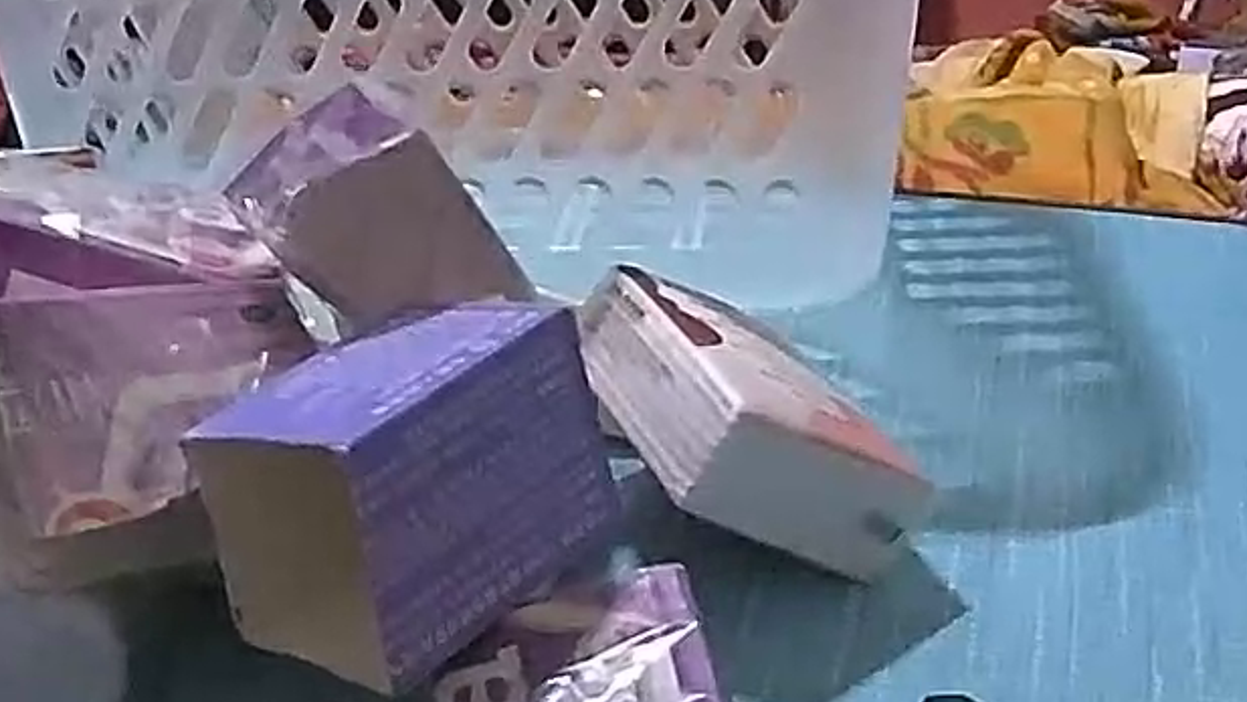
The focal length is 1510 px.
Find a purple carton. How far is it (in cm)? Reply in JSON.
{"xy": [419, 478], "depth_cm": 21.2}
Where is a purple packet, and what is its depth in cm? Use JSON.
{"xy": [49, 223], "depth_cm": 27.9}
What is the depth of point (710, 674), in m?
0.21
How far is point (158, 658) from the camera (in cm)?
25.7
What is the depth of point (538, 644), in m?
0.22
